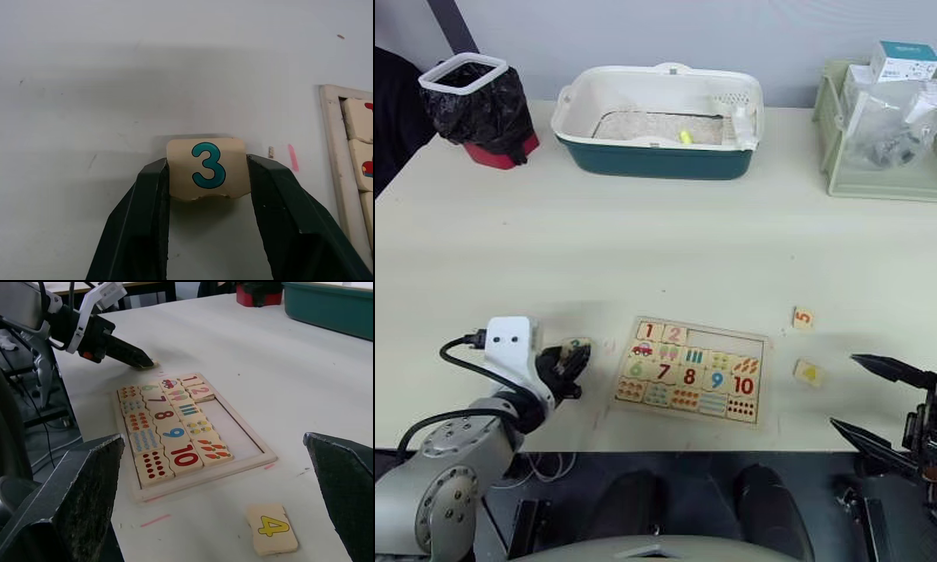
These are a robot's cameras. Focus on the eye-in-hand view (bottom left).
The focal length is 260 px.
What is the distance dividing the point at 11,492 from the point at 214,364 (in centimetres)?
33.2

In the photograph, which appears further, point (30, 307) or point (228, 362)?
point (228, 362)

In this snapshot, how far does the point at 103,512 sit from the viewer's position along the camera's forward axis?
0.260ft

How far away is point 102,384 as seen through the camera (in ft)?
1.254

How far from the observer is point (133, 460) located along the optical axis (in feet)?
0.791

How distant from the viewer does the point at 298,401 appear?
0.308m

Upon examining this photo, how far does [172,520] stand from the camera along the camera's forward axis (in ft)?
0.622

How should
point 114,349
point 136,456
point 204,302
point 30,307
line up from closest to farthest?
point 136,456 < point 30,307 < point 114,349 < point 204,302

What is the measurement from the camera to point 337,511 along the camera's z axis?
0.081 m

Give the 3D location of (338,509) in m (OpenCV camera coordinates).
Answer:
(0.048, 0.027, 0.080)

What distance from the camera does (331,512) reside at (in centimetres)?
8.5

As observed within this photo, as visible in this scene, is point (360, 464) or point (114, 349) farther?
point (114, 349)

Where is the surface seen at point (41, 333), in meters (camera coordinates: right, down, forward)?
(-0.192, -0.117, 0.345)

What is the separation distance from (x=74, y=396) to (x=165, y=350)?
0.195 m

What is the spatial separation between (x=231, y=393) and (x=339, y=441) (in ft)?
0.839

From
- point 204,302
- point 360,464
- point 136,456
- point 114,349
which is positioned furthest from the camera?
point 204,302

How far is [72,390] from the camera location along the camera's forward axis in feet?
1.232

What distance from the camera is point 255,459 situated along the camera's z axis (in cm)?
23.2

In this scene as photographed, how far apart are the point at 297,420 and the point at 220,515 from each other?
0.485 feet

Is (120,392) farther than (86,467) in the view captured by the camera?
Yes

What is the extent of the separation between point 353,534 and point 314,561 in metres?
0.105

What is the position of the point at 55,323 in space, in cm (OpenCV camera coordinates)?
(-17.6, -13.3, 35.0)

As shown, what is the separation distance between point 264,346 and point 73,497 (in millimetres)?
457
